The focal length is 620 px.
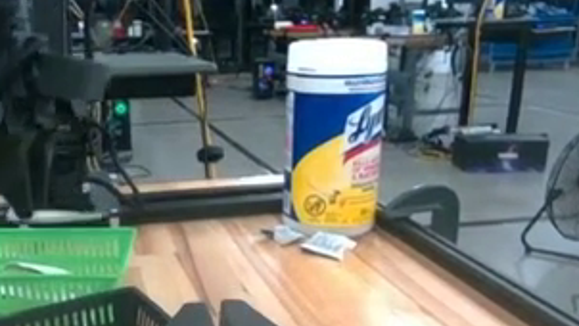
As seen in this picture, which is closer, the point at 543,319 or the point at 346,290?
the point at 543,319

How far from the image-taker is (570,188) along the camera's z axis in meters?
2.533

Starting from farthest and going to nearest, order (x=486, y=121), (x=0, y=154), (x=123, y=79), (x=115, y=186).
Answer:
(x=486, y=121), (x=123, y=79), (x=115, y=186), (x=0, y=154)

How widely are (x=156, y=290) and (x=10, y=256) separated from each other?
14.5cm

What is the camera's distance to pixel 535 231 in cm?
284.6

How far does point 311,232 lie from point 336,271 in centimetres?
9.8

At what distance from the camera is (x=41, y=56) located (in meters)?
0.476

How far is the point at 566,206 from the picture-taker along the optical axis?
8.318ft

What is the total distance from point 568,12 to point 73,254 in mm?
5140

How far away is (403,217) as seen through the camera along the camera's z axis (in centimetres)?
74.8

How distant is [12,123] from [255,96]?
447.6 centimetres

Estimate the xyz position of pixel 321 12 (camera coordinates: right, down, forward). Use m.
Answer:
(0.200, -1.106, 4.847)

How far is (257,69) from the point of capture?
15.612 feet

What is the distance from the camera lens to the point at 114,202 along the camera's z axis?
0.752 metres

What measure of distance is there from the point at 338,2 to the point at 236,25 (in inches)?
30.80

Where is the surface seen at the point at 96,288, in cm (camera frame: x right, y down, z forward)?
(-15.1, 9.9, 46.5)

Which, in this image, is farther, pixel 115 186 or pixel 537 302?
pixel 115 186

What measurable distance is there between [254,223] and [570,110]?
423.1cm

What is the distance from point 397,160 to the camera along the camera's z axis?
153.73 inches

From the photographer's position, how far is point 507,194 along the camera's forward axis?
10.938 feet

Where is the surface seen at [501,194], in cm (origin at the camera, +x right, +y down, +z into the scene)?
(101.7, 16.8, 333.1)

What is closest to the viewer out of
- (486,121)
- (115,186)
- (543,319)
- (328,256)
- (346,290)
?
(543,319)

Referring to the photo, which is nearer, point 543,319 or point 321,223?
point 543,319
